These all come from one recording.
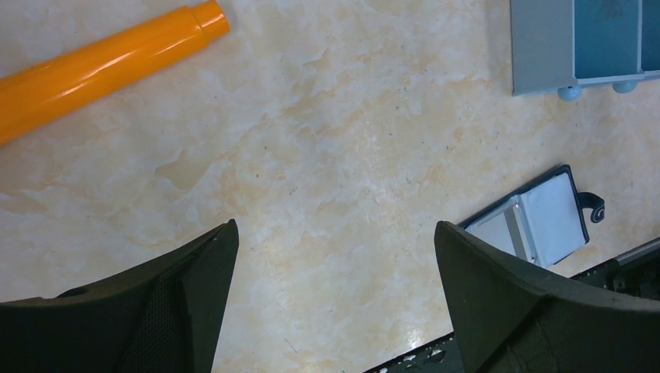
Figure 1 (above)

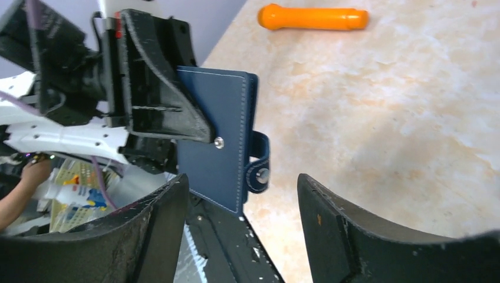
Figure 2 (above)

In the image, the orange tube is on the right.
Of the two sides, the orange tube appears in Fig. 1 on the left.
